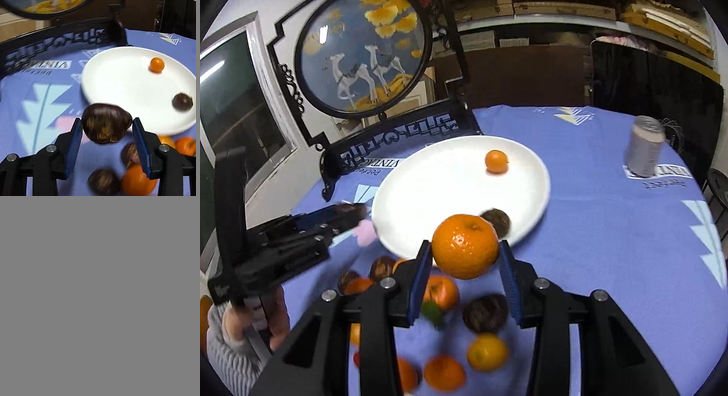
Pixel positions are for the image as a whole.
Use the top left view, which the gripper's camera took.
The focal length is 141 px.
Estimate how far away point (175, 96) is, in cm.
25.4
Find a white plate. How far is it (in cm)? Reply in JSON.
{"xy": [110, 83], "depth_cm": 29.3}
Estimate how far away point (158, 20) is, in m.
1.028
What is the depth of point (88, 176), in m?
0.160
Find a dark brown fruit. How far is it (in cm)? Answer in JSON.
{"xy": [106, 123], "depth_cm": 10.8}
